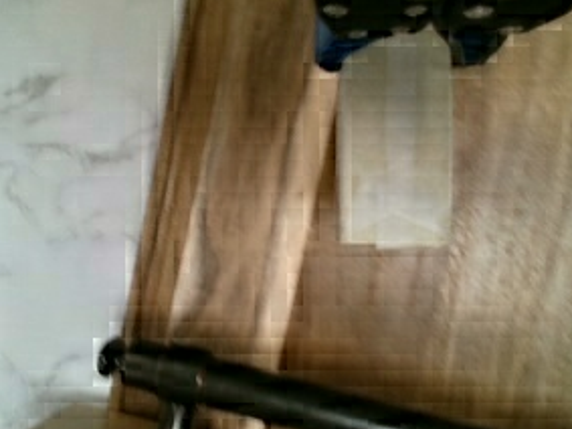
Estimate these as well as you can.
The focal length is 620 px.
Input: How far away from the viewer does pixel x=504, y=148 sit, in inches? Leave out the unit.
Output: 12.4
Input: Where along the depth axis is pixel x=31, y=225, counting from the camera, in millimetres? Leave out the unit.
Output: 373
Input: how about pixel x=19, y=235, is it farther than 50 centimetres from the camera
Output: No.
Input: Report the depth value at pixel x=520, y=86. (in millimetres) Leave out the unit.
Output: 313
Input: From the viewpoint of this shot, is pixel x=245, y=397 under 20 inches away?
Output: Yes.
